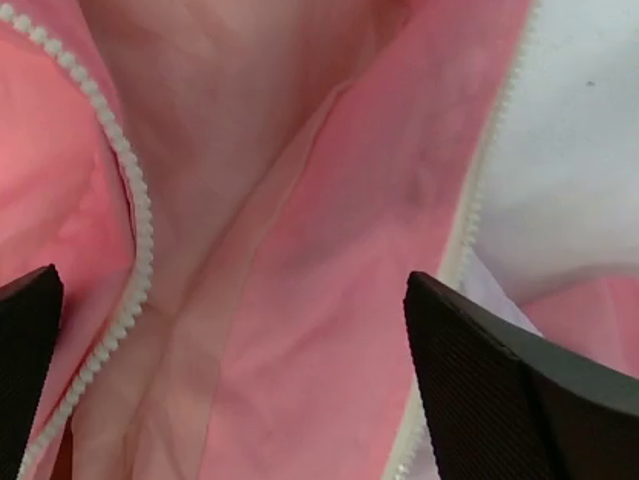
Roughly how far is point column 625, row 22 from point column 278, row 253 in the actual scene? Use a full sentence.
As the crow flies, point column 625, row 22 to point column 278, row 253 is 18.6 cm.
What is the depth value of point column 625, row 22? Use a full sentence.
The picture puts point column 625, row 22 at a depth of 25.7 cm.
How far does the camera sit from point column 121, row 9? Use a full sentence.
From the viewpoint of this photo, point column 121, row 9 is 16.4 cm away.
How far does the camera sit from point column 204, row 117? Use a full sentence.
From the look of it, point column 204, row 117 is 18.1 cm from the camera.
